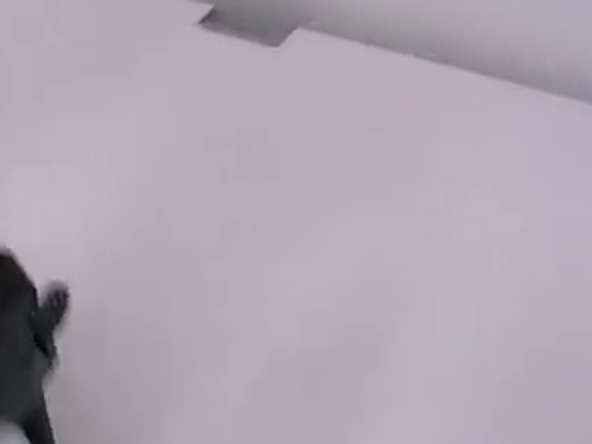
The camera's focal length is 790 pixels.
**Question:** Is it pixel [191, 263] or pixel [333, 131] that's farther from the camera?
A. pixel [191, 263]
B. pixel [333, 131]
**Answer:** B

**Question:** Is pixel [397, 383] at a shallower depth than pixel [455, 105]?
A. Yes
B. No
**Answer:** A

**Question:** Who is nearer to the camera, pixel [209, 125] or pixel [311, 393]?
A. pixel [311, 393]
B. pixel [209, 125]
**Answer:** A

